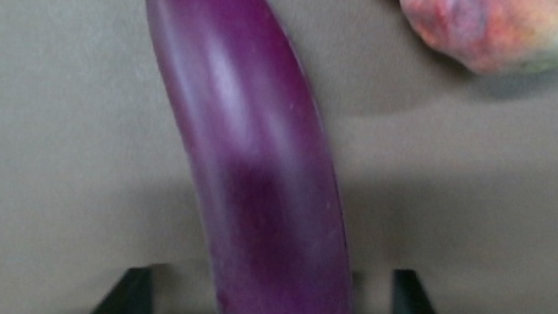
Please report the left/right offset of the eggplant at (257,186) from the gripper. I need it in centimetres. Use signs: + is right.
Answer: -0.1
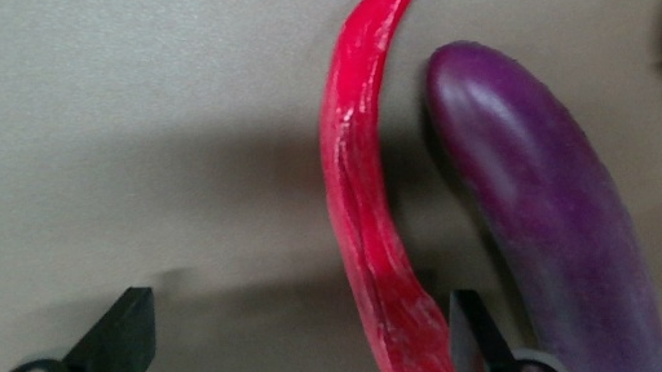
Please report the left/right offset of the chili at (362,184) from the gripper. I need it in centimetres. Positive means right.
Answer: 1.9
